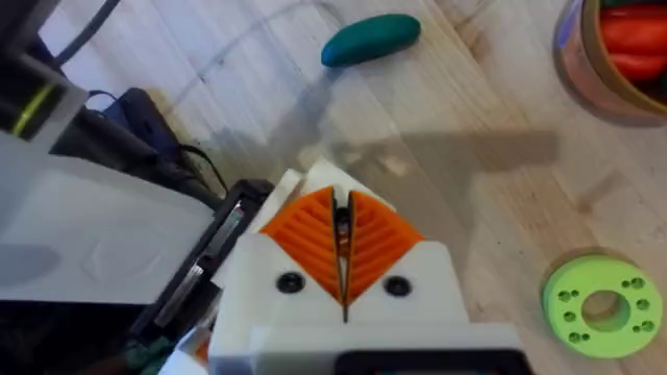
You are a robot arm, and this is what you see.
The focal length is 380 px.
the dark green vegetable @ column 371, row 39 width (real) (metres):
0.035
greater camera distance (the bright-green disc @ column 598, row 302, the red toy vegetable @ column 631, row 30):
bright-green disc
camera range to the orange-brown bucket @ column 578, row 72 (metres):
0.288
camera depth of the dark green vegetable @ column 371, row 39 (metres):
0.328
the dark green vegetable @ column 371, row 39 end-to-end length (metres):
0.091
